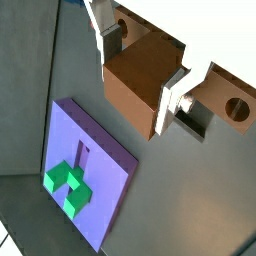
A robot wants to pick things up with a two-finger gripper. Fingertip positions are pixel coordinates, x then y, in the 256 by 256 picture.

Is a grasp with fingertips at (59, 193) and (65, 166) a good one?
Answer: Yes

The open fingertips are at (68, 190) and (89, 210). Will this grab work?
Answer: Yes

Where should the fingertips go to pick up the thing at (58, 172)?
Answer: [[55, 156], [65, 193]]

